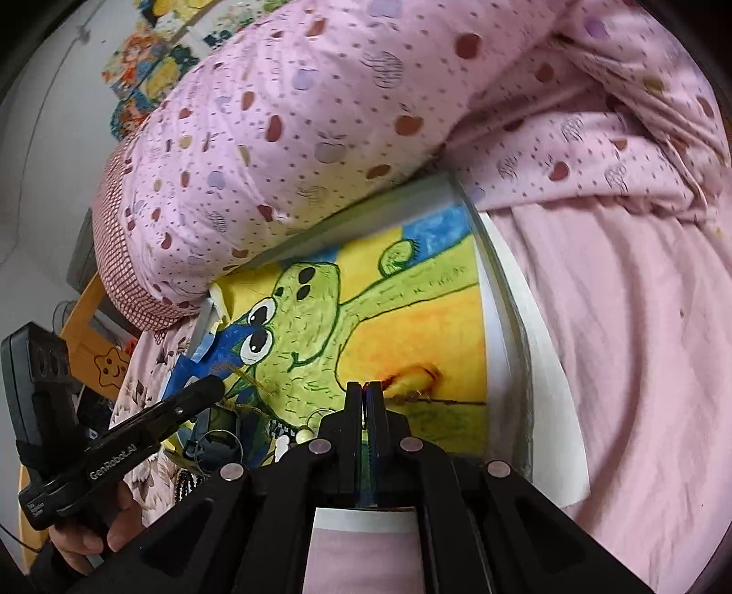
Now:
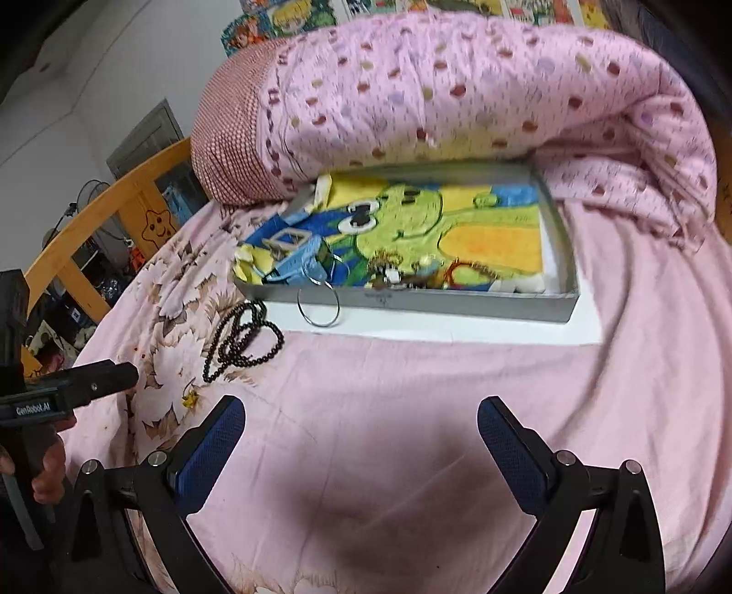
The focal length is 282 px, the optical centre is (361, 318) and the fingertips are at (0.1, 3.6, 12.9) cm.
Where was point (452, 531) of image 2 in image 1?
out of view
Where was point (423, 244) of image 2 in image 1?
[319, 374]
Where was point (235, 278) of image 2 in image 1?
[165, 451]
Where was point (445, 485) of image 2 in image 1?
out of view
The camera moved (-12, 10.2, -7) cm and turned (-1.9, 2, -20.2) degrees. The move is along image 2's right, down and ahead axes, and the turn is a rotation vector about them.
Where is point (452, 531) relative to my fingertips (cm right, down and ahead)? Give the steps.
Match in image 1: out of view, so can't triangulate
Estimated depth ≈ 12.0 cm
Right of the camera ≈ 5.2 cm
Down from the camera ≈ 12.1 cm
Offset = (right, down, depth) - fingertips = (5.2, 12.1, 12.0) - (0.1, 3.6, 12.9) = (5.1, 8.5, -0.9) cm
Between the fingers? no
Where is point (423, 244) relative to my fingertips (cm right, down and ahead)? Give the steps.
Match in image 1: (319, 374)
Lens distortion: small
Without the rotation = (319, 374) rotated by (1.9, -2, 20.2) degrees = (294, 345)
Shift in x = 294 - 423 = -129 px
Pixels from centre = 294 - 361 = -67 px
Depth = (focal length × move right - pixels from centre × move ahead) / shift = (282 × (-12) - (-67) × (-7)) / (-129) = (-3384 - 469) / (-129) = -3853 / (-129) = 29.9 cm
Right of the camera ≈ 6.9 cm
Down from the camera ≈ -8.2 cm
Offset = (right, down, depth) - fingertips = (6.9, -8.2, 29.9) - (0.1, 3.6, 12.9) = (6.8, -11.8, 17.0) cm
Between the fingers? no
